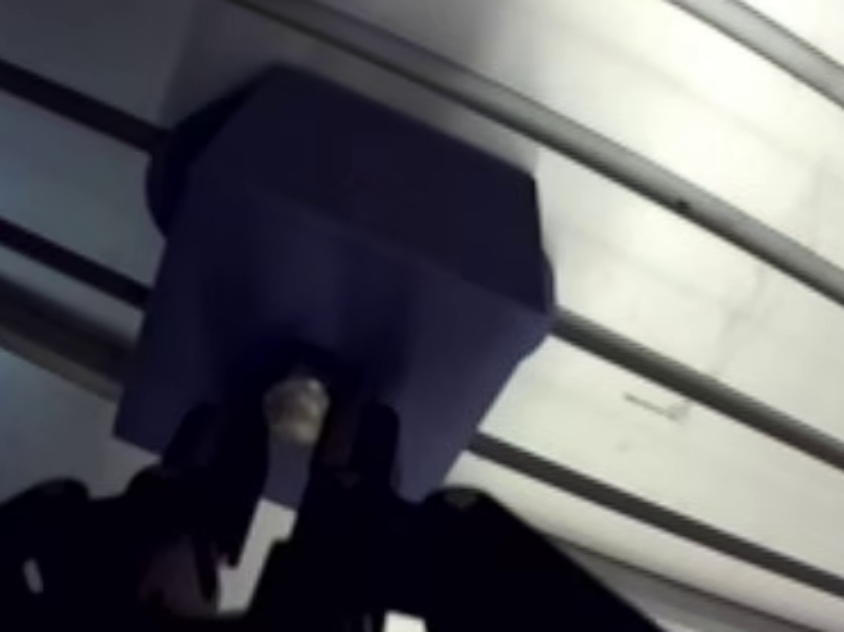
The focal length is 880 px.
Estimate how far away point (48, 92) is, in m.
0.23
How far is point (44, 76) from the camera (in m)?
0.23
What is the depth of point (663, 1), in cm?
20.4
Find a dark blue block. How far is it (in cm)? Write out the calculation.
Location: (353, 228)
Edge pixels: (167, 251), (550, 319)
Size in the image = √((550 − 167)² + (319 − 251)²) = 389 px
Actual size ≈ 7.7 cm
Depth = focal length × actual size ÷ size in the image = 880 × 7.7 ÷ 389 = 17.4 cm
